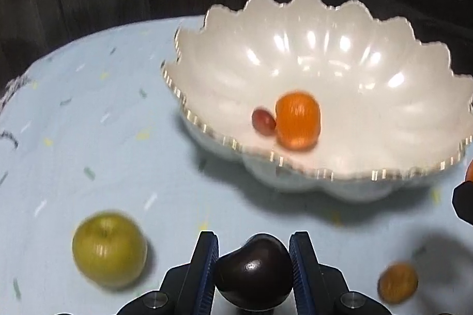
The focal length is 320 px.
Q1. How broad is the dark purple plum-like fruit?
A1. Around 2.9 cm

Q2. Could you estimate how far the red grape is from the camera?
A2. Around 26.2 cm

